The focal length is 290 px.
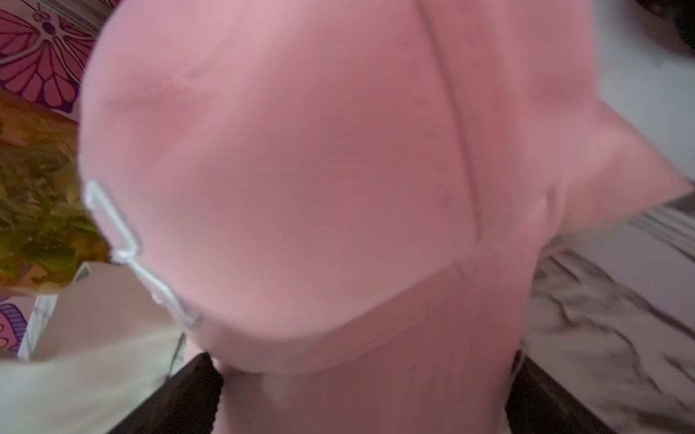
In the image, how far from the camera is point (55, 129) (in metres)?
0.233

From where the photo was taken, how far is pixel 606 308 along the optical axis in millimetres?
99

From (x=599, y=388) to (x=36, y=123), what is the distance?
361 mm

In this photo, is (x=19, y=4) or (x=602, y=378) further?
(x=19, y=4)

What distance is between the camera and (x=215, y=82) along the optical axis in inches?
2.36

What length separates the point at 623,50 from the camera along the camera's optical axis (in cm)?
11.1

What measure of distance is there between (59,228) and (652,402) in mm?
347

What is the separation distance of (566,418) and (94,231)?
1.047 feet

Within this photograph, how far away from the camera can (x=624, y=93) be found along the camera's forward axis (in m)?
0.108

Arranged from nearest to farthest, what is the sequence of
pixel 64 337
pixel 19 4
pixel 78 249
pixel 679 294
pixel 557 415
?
pixel 557 415 → pixel 679 294 → pixel 64 337 → pixel 78 249 → pixel 19 4

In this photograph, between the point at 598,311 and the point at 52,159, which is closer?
the point at 598,311

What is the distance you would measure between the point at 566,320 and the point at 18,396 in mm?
218

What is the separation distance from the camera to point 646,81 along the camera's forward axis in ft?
0.345

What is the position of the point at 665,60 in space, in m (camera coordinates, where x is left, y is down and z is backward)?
(-0.120, -0.055, -0.104)

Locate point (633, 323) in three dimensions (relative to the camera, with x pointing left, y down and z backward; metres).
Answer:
(-0.095, 0.033, -0.095)

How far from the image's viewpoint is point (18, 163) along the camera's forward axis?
208 mm

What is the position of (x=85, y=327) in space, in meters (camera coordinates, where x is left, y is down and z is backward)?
(0.134, 0.052, -0.157)

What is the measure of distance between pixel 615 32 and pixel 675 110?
0.039 m

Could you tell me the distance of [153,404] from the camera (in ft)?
0.250

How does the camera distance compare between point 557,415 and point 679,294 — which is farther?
point 679,294

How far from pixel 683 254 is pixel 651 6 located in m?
0.092

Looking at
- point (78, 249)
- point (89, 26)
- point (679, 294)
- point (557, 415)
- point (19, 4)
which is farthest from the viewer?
point (89, 26)

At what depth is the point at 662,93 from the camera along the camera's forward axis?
102mm
